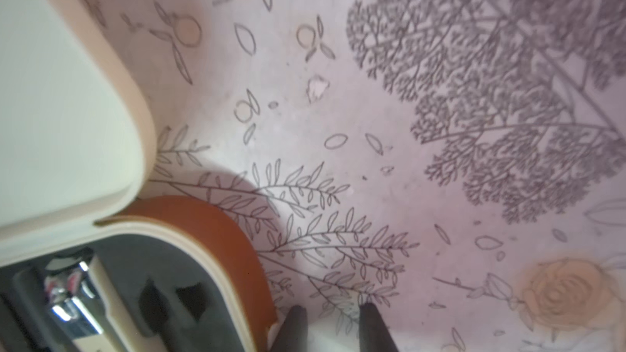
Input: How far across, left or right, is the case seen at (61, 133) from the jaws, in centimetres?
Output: left by 8.0 centimetres
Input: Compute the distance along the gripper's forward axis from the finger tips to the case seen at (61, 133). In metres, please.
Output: around 0.010 metres
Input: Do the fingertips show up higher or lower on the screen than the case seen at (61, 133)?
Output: lower
